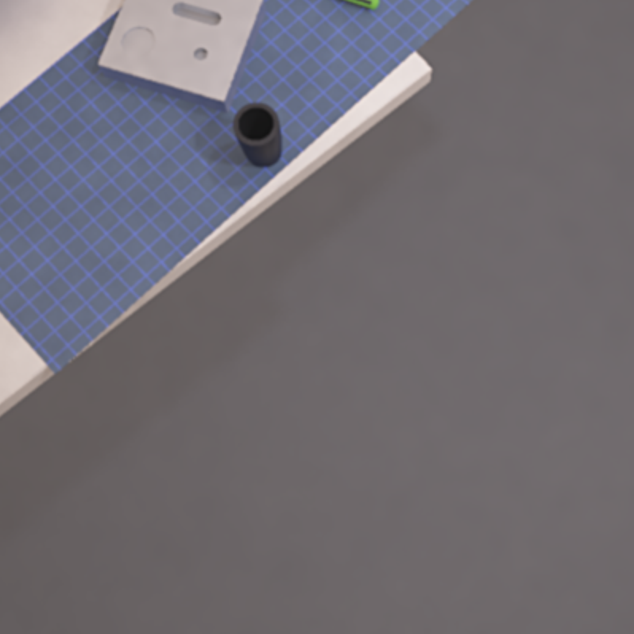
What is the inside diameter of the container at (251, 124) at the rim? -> 30 millimetres
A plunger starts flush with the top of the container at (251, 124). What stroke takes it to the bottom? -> 56 millimetres
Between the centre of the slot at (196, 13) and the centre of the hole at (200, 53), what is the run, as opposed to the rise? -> 39 millimetres
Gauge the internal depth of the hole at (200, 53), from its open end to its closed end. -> 8 millimetres
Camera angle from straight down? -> 12°
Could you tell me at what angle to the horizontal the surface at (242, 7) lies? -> 0°
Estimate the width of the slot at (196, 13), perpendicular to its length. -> 14 millimetres
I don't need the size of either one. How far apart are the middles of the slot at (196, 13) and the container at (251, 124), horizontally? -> 133 millimetres
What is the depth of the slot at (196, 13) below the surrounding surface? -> 12 millimetres
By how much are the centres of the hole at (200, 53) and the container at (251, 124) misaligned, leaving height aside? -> 97 millimetres
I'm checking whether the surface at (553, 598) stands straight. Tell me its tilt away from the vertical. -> 90°
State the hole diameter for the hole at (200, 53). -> 12 millimetres
